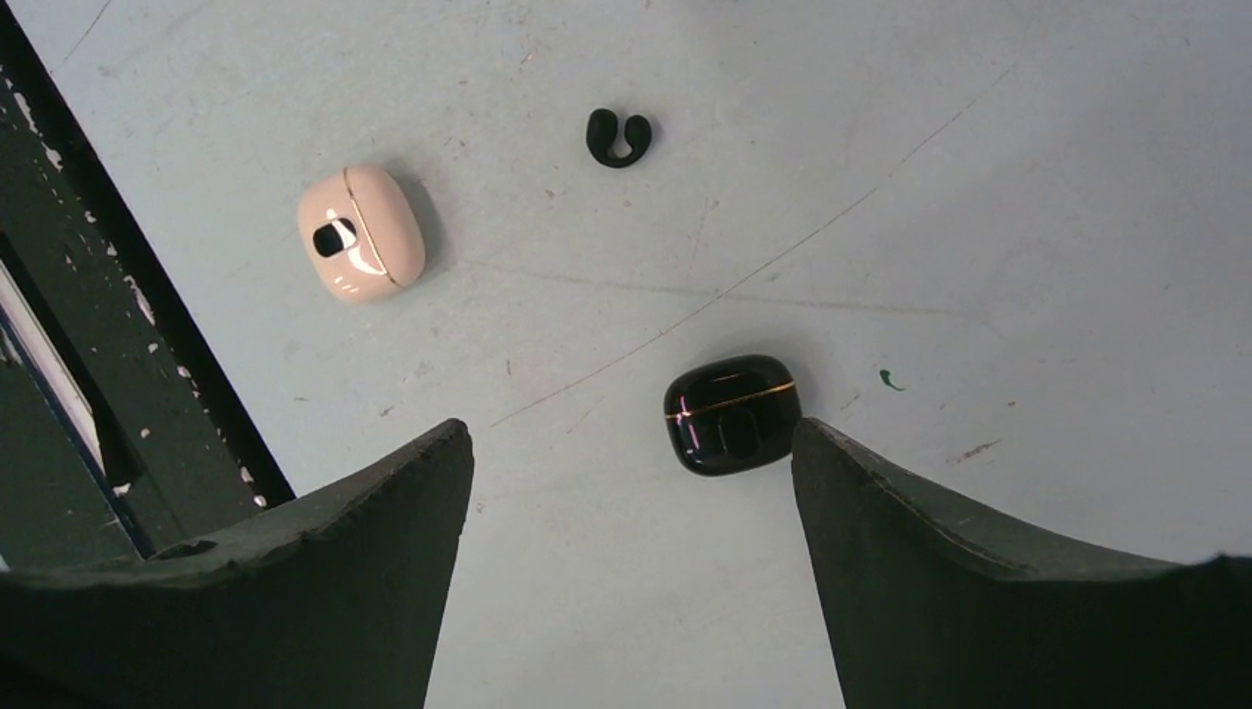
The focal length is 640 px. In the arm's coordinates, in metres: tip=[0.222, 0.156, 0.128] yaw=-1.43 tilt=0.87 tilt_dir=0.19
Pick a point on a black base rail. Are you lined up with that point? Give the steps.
Black base rail: pixel (105, 341)
Where the gripper would land if lowered straight down: (648, 392)
Gap right in the image: about -0.245 m
Gap up in the image: about 0.025 m
Image right, in the arm's axes = (cos(yaw), sin(yaw)) = (cos(-1.43), sin(-1.43)) = (0.140, -0.990)
Image up, in the arm's axes = (-sin(yaw), cos(yaw)) = (0.990, 0.140)
Move = gap right * image right + gap up * image up = -0.245 * (0.140, -0.990) + 0.025 * (0.990, 0.140) = (-0.010, 0.246) m
New position = tip + move = (0.222, 0.156) + (-0.010, 0.246) = (0.212, 0.402) m
Length of the move = sqrt((-0.010)^2 + 0.246^2) = 0.246 m
Lined up (within 0.02 m)? 0.246 >= 0.02, so no
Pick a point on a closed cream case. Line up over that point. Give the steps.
Closed cream case: pixel (359, 232)
Where the gripper would land if lowered straight down: (648, 392)
Gap right in the image: about -0.114 m
Gap up in the image: about 0.067 m
Image right, in the arm's axes = (cos(yaw), sin(yaw)) = (cos(-1.43), sin(-1.43)) = (0.140, -0.990)
Image up, in the arm's axes = (-sin(yaw), cos(yaw)) = (0.990, 0.140)
Move = gap right * image right + gap up * image up = -0.114 * (0.140, -0.990) + 0.067 * (0.990, 0.140) = (0.050, 0.122) m
New position = tip + move = (0.222, 0.156) + (0.050, 0.122) = (0.272, 0.278) m
Length of the move = sqrt(0.050^2 + 0.122^2) = 0.132 m
Lined up before moving (within 0.02 m)? 0.132 >= 0.02, so no
